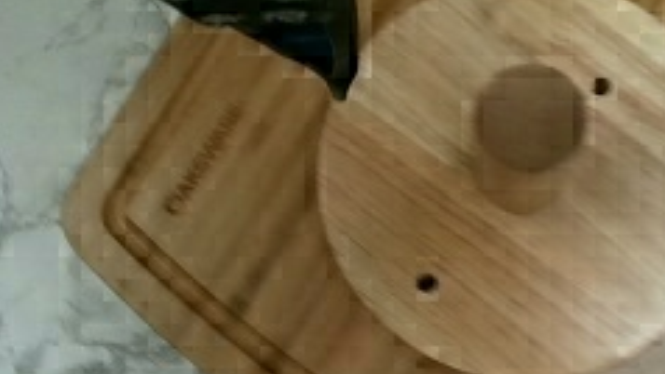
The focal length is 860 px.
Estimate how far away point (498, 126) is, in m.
0.232
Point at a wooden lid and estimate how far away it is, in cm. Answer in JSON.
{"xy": [529, 177], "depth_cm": 23.4}
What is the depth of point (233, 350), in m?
0.323
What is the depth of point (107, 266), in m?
0.334
